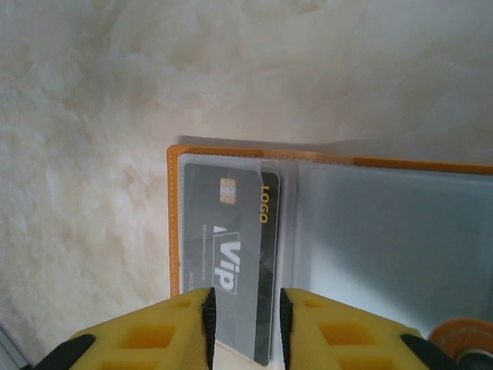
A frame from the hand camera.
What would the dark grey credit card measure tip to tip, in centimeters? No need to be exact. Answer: Tip to tip, the dark grey credit card measures about 8 centimeters.
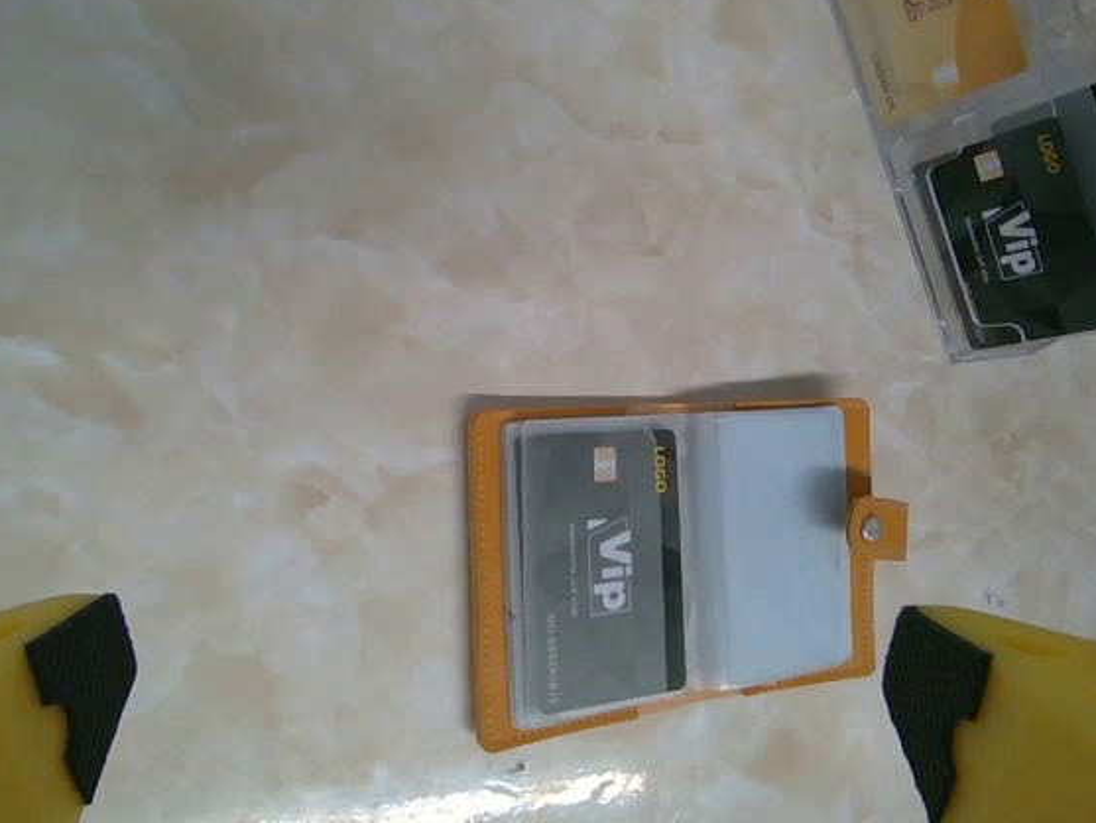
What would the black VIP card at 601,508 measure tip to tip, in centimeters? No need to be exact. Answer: Tip to tip, the black VIP card at 601,508 measures about 9 centimeters.
